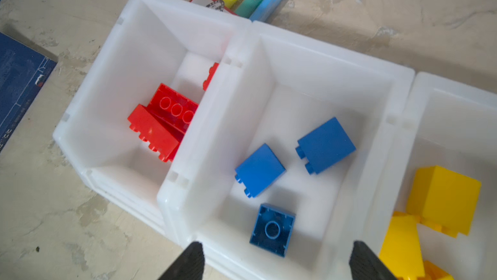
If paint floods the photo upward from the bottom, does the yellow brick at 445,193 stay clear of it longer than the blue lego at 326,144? no
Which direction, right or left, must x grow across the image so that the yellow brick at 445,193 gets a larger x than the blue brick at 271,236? right
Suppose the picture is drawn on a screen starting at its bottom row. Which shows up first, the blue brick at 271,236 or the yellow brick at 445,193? the blue brick
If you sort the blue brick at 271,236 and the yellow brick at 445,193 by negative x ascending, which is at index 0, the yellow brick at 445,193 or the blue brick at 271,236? the yellow brick
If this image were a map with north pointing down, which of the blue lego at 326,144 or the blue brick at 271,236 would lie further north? the blue brick
